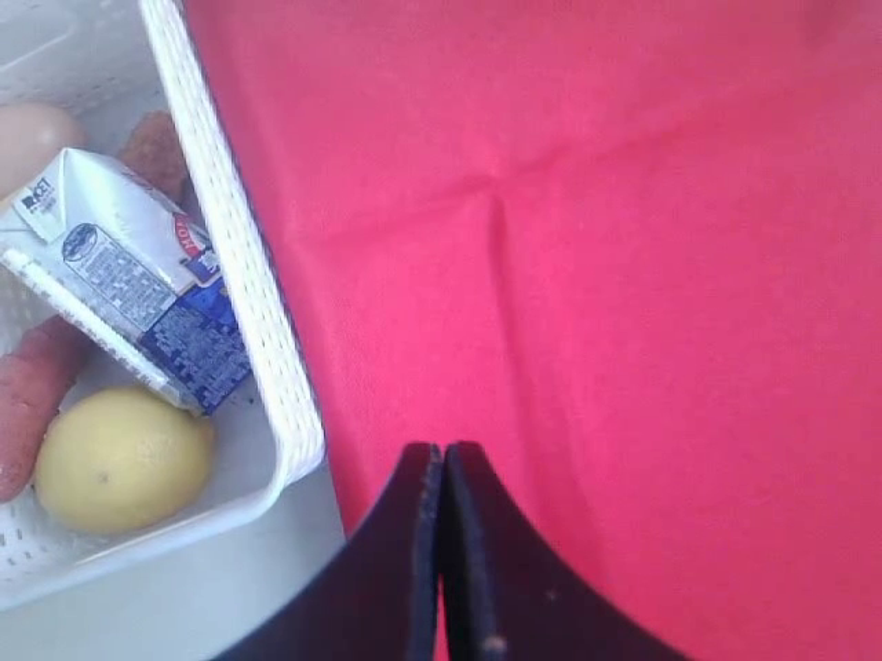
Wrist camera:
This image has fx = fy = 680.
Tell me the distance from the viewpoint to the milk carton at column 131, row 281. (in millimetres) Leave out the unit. 247
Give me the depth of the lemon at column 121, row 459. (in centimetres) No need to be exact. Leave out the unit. 25
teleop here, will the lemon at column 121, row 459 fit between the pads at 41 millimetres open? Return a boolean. False
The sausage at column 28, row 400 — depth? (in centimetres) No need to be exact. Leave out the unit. 27
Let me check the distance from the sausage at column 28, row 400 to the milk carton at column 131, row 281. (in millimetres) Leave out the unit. 69
